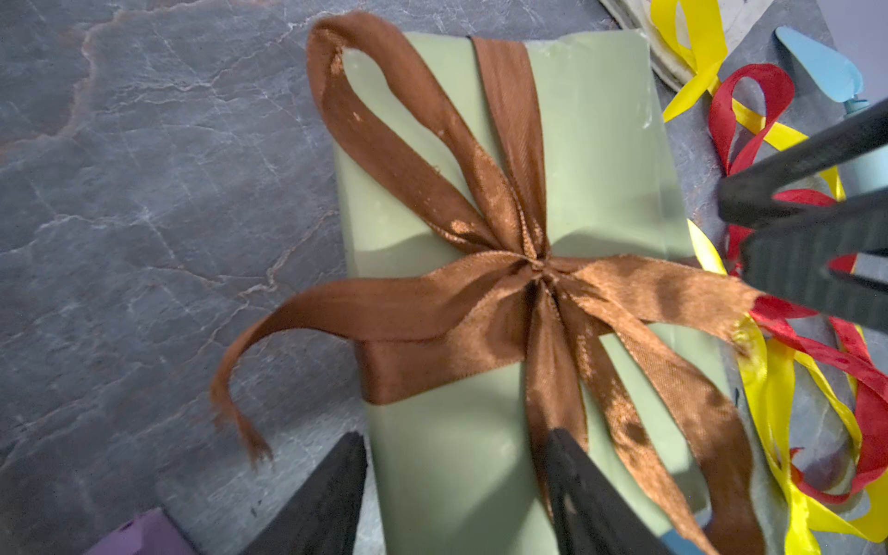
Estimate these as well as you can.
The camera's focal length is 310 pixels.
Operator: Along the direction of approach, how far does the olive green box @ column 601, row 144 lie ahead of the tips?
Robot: About 6.5 cm along the axis.
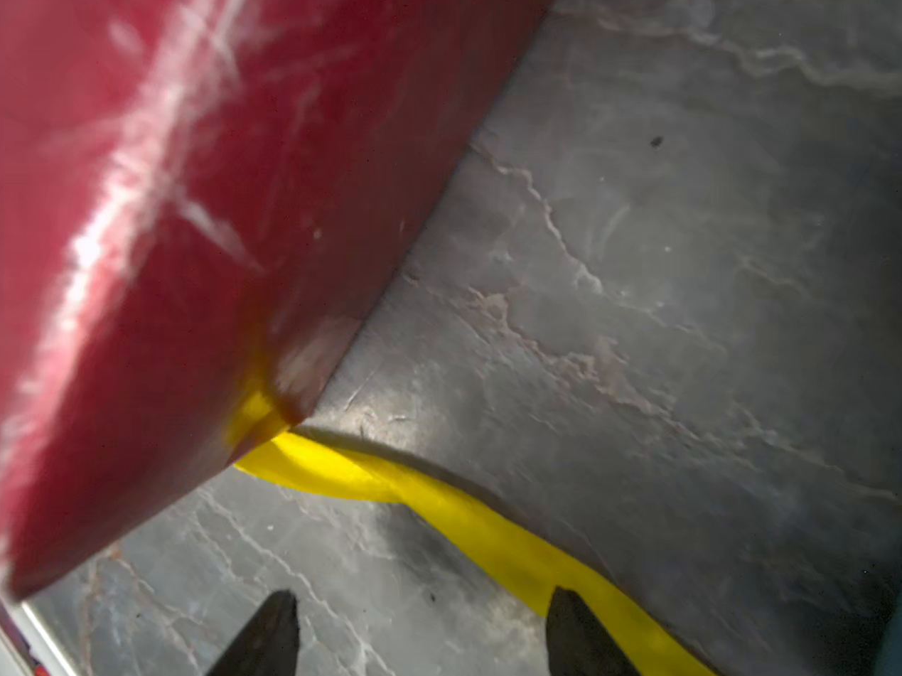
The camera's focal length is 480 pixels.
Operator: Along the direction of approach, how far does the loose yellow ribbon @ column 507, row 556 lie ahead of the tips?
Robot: About 1.9 cm along the axis.
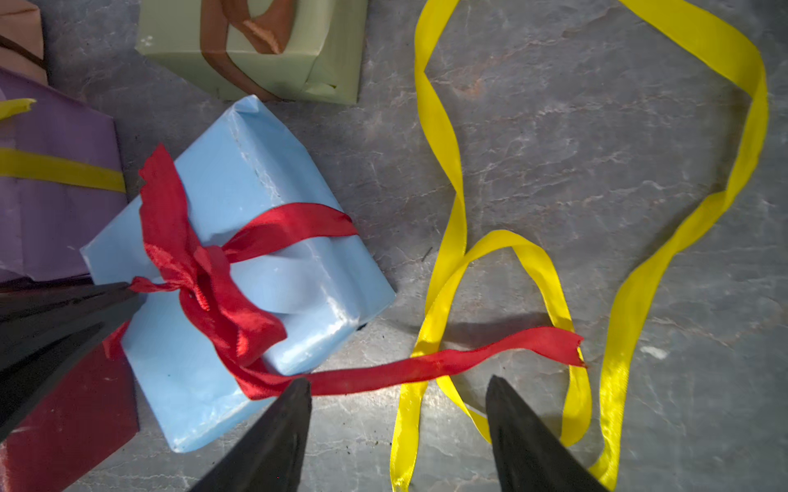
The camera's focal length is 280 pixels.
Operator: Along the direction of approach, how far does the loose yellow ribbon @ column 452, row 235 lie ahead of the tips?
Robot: About 11.9 cm along the axis.
